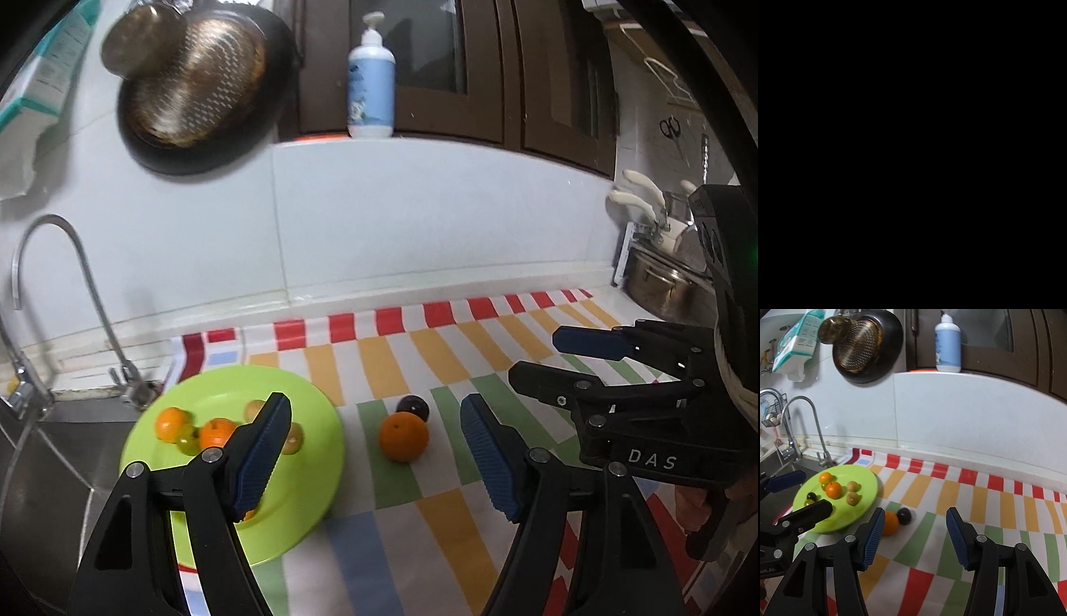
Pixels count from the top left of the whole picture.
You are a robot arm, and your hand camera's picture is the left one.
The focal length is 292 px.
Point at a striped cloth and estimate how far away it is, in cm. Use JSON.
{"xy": [454, 521], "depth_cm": 17.3}
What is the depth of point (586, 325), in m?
0.40
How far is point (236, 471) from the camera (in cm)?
6.8
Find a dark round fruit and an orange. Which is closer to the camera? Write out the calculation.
Dark round fruit: pixel (414, 409), depth ≈ 24.7 cm
Orange: pixel (404, 436), depth ≈ 21.3 cm
Depths: 21.3 < 24.7
Closer to the camera: orange
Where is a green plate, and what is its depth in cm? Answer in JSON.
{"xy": [313, 474], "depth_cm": 20.0}
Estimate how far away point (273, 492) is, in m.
0.19
